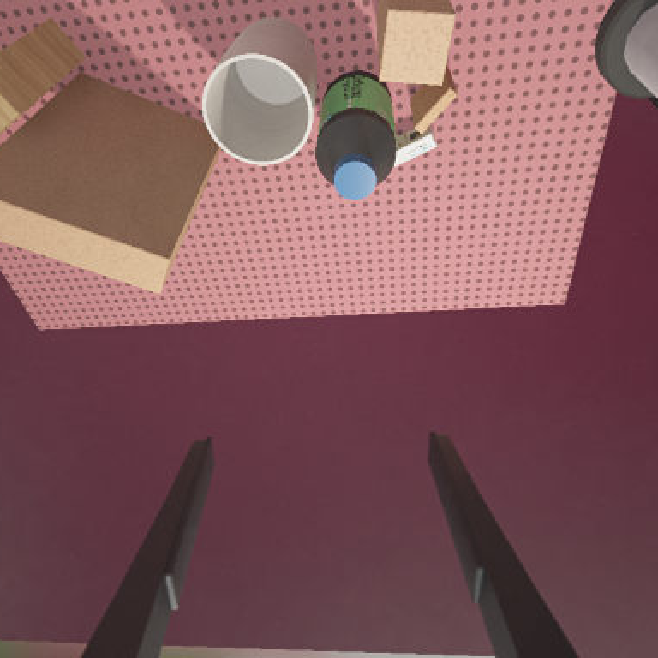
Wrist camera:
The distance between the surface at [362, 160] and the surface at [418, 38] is 3 inches.
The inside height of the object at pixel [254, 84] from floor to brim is 4 inches.
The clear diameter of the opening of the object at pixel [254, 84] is 3 inches.
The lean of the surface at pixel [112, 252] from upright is 90°.
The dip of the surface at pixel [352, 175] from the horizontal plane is 0°.
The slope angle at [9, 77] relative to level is 90°.
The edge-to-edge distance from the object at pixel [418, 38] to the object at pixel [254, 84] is 2 inches.
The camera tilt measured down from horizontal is 46°.
